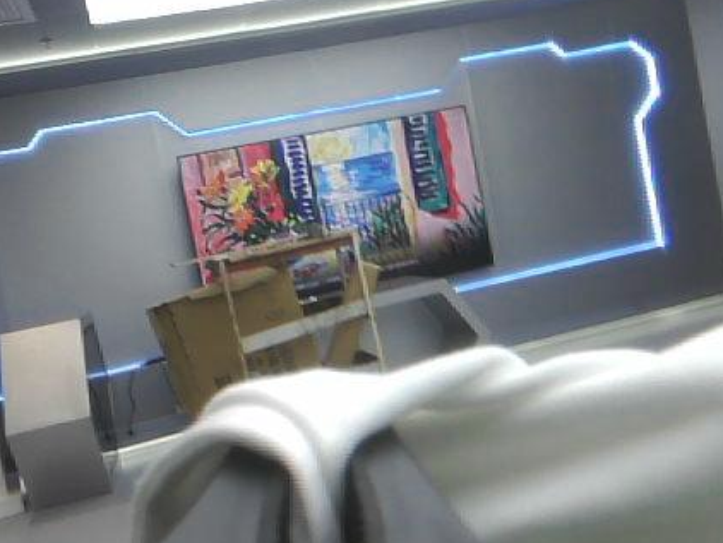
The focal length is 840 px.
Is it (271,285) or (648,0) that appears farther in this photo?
(648,0)

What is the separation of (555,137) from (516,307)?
125.7 cm

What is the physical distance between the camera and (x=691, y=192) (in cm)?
632.6

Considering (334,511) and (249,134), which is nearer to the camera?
(334,511)

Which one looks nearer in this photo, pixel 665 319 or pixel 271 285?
pixel 271 285

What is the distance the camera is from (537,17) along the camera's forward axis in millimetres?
6132

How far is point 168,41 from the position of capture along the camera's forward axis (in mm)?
5146

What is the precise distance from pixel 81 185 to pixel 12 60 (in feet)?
2.78

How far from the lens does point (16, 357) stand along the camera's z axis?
4.55 metres

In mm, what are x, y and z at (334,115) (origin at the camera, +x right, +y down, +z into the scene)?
(-177, -1044, 5610)

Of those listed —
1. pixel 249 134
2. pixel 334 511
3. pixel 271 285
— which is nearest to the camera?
pixel 334 511

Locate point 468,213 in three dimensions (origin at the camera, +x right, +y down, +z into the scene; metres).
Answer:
(0.722, -0.396, 5.758)

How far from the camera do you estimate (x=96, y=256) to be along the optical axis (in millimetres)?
5230

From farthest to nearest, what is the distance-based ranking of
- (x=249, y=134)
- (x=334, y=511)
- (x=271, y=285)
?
(x=249, y=134), (x=271, y=285), (x=334, y=511)

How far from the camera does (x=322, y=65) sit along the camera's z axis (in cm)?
567.2

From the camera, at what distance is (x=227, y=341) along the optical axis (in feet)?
12.67

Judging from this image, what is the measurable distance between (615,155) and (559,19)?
3.486 ft

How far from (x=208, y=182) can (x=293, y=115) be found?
0.75 m

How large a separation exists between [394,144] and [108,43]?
194.2 centimetres

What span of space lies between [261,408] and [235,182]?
17.588 feet

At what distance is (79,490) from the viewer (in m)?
4.51

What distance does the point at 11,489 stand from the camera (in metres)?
4.69

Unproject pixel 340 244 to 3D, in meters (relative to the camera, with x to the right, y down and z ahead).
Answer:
(-0.114, -0.146, 4.485)
